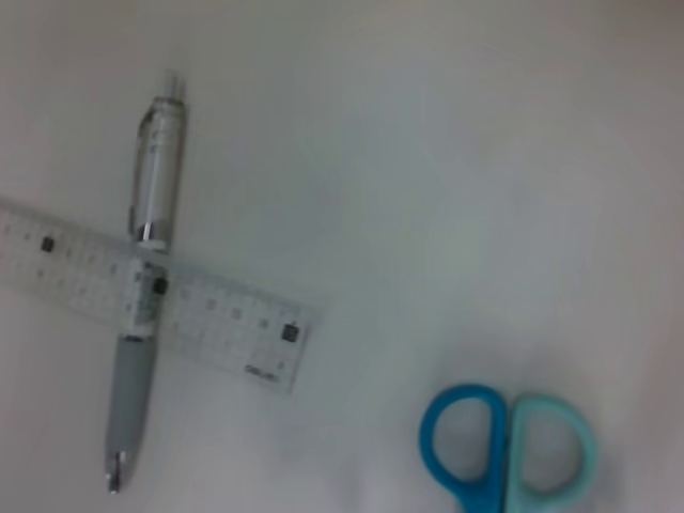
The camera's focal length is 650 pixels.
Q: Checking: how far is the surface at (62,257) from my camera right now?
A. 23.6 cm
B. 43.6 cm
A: A. 23.6 cm
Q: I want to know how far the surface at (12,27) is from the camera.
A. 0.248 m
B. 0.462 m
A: A. 0.248 m
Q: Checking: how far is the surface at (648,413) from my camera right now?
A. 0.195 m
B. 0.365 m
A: A. 0.195 m
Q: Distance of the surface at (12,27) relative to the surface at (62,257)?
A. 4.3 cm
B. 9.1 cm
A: B. 9.1 cm
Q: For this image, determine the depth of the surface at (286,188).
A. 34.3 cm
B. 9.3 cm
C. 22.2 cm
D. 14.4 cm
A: C. 22.2 cm
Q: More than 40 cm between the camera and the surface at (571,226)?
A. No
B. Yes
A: A. No
